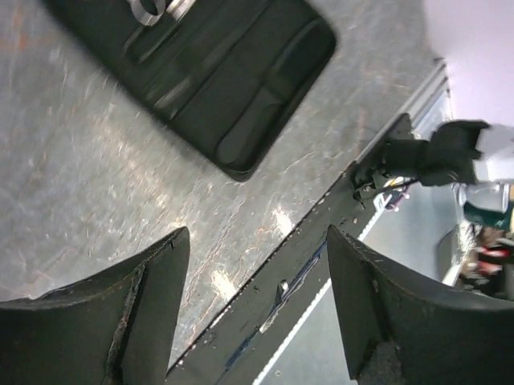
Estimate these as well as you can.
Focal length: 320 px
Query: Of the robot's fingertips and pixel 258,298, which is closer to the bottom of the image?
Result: pixel 258,298
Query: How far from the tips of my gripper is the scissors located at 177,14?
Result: 22.2 cm
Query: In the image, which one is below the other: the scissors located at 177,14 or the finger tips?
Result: the finger tips
